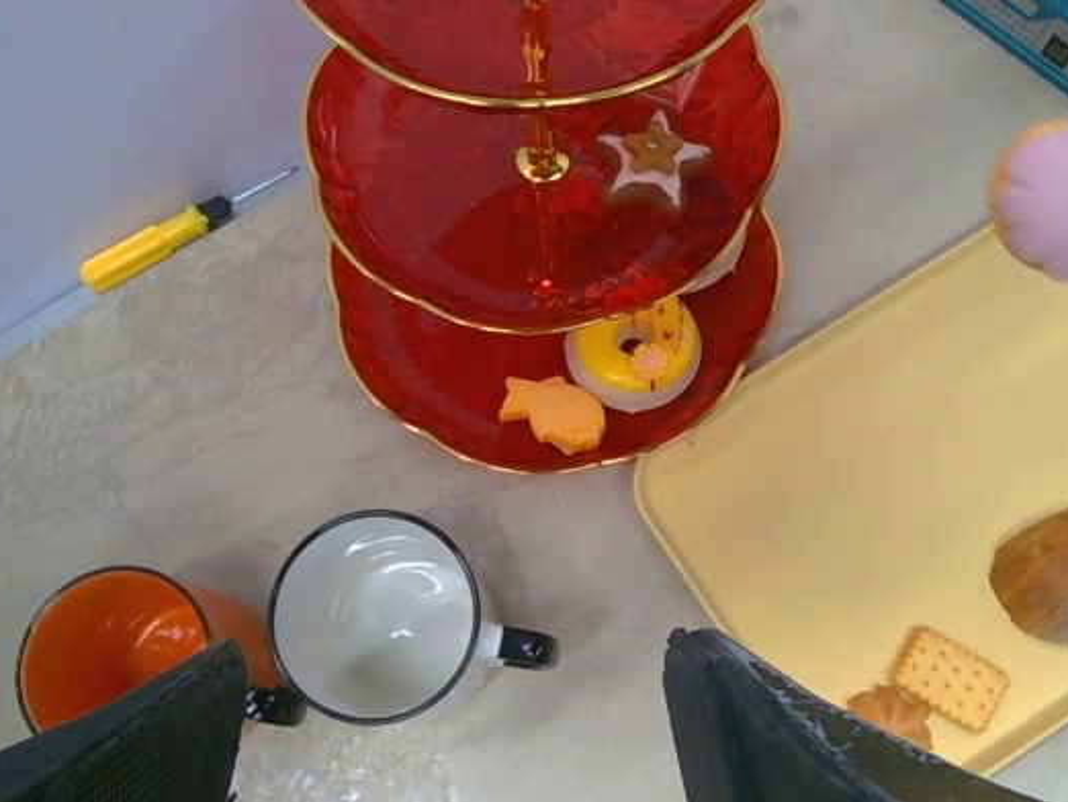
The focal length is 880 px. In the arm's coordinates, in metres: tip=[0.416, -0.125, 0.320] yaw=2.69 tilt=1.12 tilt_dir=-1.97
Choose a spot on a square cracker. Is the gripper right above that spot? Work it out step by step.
Square cracker: pixel (950, 678)
Where the gripper would land: (560, 723)
Error right in the picture: about 0.186 m
Error up in the picture: about 0.019 m
Picture right, in the arm's axes = (cos(yaw), sin(yaw)) = (cos(2.69), sin(2.69)) = (-0.900, 0.436)
Picture up, in the arm's axes = (-sin(yaw), cos(yaw)) = (-0.436, -0.900)
Move = error right * picture right + error up * picture up = 0.186 * (-0.900, 0.436) + 0.019 * (-0.436, -0.900) = (-0.176, 0.064) m
New position = tip + move = (0.416, -0.125) + (-0.176, 0.064) = (0.240, -0.061) m
Length of the move = sqrt((-0.176)^2 + 0.064^2) = 0.187 m
Lined up (within 0.02 m)? 0.187 >= 0.02, so no
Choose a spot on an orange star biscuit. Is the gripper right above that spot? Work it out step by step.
Orange star biscuit: pixel (557, 410)
Where the gripper would land: (560, 723)
Error right in the picture: about 0.002 m
Error up in the picture: about 0.154 m
Picture right, in the arm's axes = (cos(yaw), sin(yaw)) = (cos(2.69), sin(2.69)) = (-0.900, 0.436)
Picture up, in the arm's axes = (-sin(yaw), cos(yaw)) = (-0.436, -0.900)
Move = error right * picture right + error up * picture up = 0.002 * (-0.900, 0.436) + 0.154 * (-0.436, -0.900) = (-0.069, -0.138) m
New position = tip + move = (0.416, -0.125) + (-0.069, -0.138) = (0.347, -0.263) m
Length of the move = sqrt((-0.069)^2 + (-0.138)^2) = 0.154 m
Lined up (within 0.02 m)? 0.154 >= 0.02, so no
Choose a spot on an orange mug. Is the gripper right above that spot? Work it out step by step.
Orange mug: pixel (111, 641)
Where the gripper would land: (560, 723)
Error right in the picture: about -0.218 m
Error up in the picture: about 0.037 m
Picture right, in the arm's axes = (cos(yaw), sin(yaw)) = (cos(2.69), sin(2.69)) = (-0.900, 0.436)
Picture up, in the arm's axes = (-sin(yaw), cos(yaw)) = (-0.436, -0.900)
Move = error right * picture right + error up * picture up = -0.218 * (-0.900, 0.436) + 0.037 * (-0.436, -0.900) = (0.180, -0.128) m
New position = tip + move = (0.416, -0.125) + (0.180, -0.128) = (0.596, -0.253) m
Length of the move = sqrt(0.180^2 + (-0.128)^2) = 0.221 m
Lined up (within 0.02 m)? 0.221 >= 0.02, so no
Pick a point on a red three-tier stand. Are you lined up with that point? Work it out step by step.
Red three-tier stand: pixel (455, 228)
Where the gripper would land: (560, 723)
Error right in the picture: about -0.034 m
Error up in the picture: about 0.195 m
Picture right, in the arm's axes = (cos(yaw), sin(yaw)) = (cos(2.69), sin(2.69)) = (-0.900, 0.436)
Picture up, in the arm's axes = (-sin(yaw), cos(yaw)) = (-0.436, -0.900)
Move = error right * picture right + error up * picture up = -0.034 * (-0.900, 0.436) + 0.195 * (-0.436, -0.900) = (-0.054, -0.190) m
New position = tip + move = (0.416, -0.125) + (-0.054, -0.190) = (0.362, -0.315) m
Length of the move = sqrt((-0.054)^2 + (-0.190)^2) = 0.198 m
Lined up (within 0.02 m)? 0.198 >= 0.02, so no
